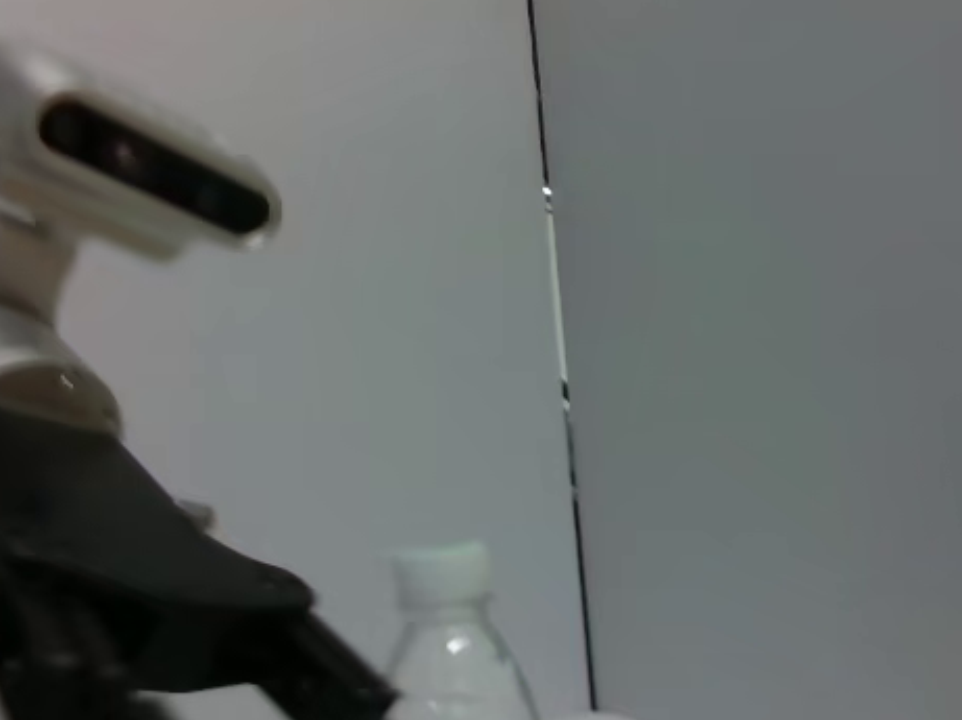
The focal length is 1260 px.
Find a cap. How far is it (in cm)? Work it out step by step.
Location: (437, 577)
Edges: (397, 581), (488, 569)
Span in the image = √((488 - 397)² + (581 - 569)²) = 92 px
Real span ≈ 3.0 cm
Distance = focal length × real span / span in the image = 1260 × 3.0 / 92 = 41.1 cm
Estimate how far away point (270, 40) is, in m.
0.844
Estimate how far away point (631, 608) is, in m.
0.885
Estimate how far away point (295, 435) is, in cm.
83.8
